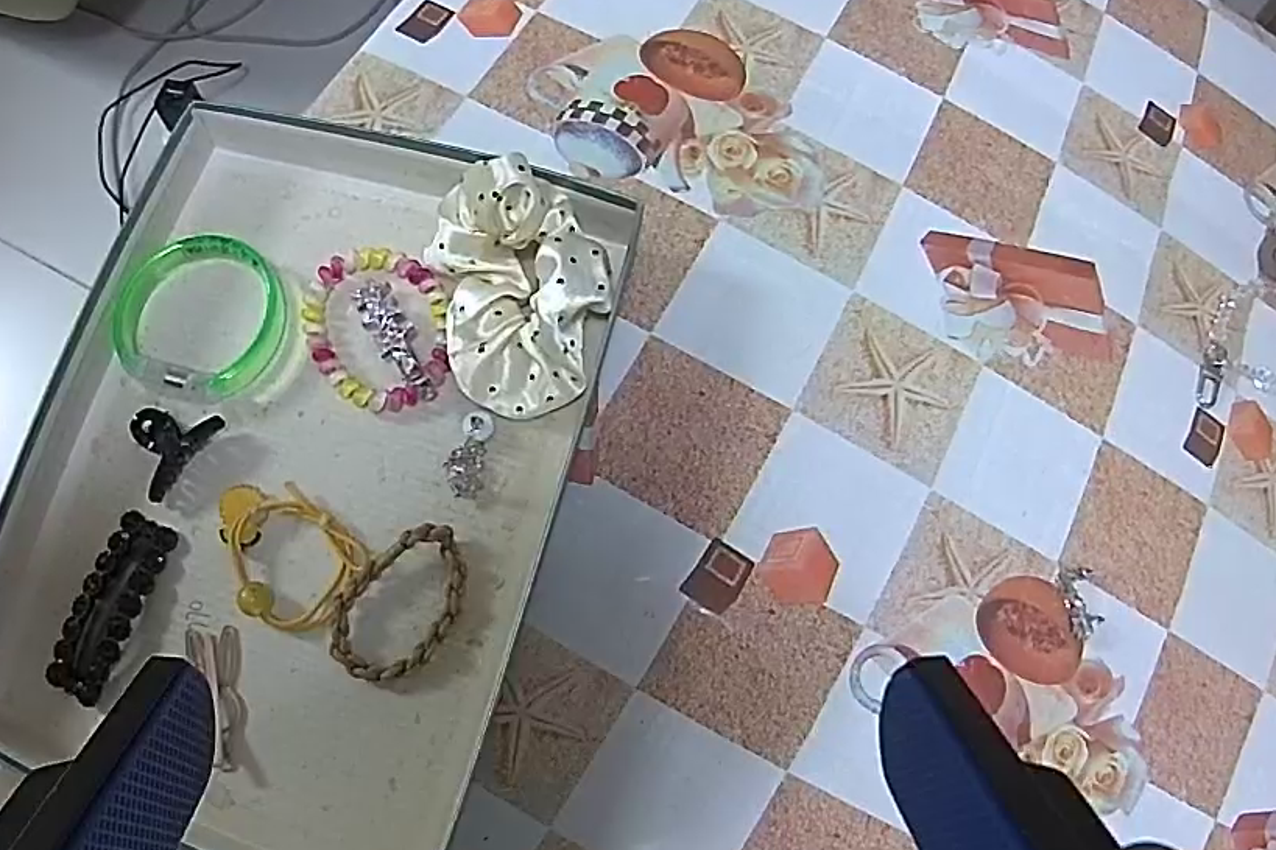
1. Which would survive longer if the image were gradually cropped from the left: the cream scrunchie at (524, 290) or the small silver charm at (1075, 603)? Return JSON.
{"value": "the small silver charm"}
2. If x increases rightward in the image, is the image x of the small silver charm at (1075, 603) minus the image x of the cream scrunchie at (524, 290) positive or negative? Return JSON.
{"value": "positive"}
